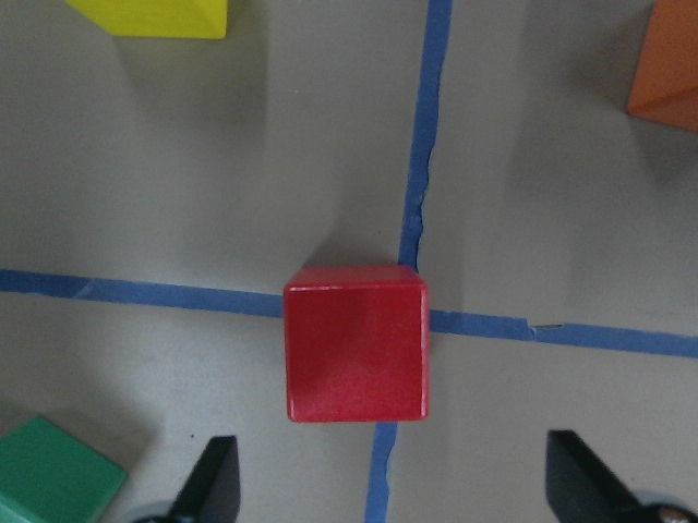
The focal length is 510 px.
Input: In three-dimensional space, how far apart are the red block at pixel column 357, row 343 and the point at column 265, row 59?
Output: approx. 12.3 centimetres
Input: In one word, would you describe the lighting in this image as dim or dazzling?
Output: Dim
Input: Please tell me the depth of the red block at pixel column 357, row 343 as seen from the camera.
Output: approx. 17.2 centimetres
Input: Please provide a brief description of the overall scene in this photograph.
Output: Several coloured blocks rest on a grey surface marked with crossing strips of blue tape. A red block sits near the centre, where the strips meet, while yellow, orange and green blocks are partly visible towards the edges. Two dark gripper fingers appear at the bottom of the view.
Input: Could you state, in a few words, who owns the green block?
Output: The photo cannot show that.
